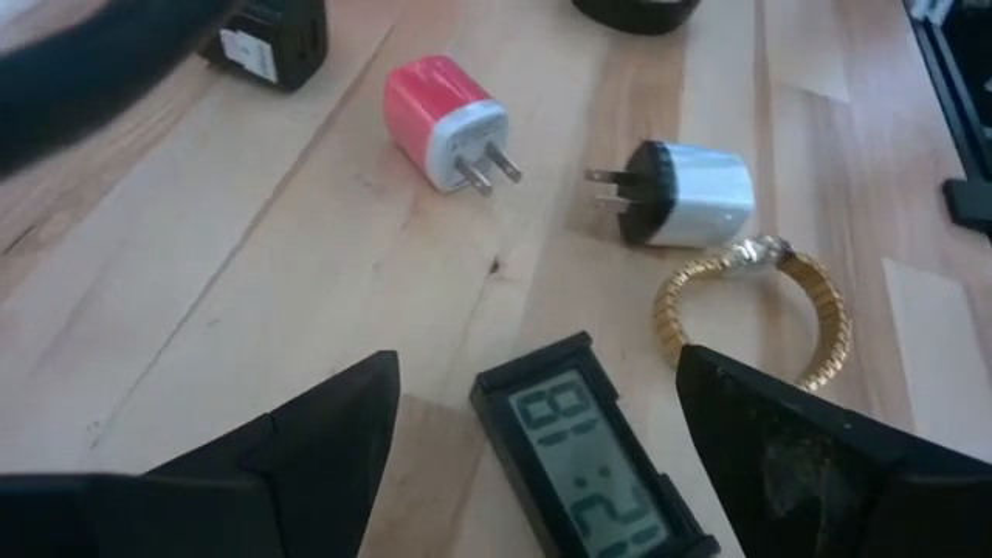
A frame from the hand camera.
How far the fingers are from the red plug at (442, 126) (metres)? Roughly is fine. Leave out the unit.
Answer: 0.08
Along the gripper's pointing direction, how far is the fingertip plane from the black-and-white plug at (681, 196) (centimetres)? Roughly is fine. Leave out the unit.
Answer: 6
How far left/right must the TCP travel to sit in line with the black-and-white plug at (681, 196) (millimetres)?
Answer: 47 right
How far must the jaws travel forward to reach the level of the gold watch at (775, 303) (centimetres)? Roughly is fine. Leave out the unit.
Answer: 6
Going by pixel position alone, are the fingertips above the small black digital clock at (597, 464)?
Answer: yes
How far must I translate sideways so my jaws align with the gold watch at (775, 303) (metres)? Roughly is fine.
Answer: 0.09 right
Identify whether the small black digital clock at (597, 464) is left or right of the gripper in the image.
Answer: right
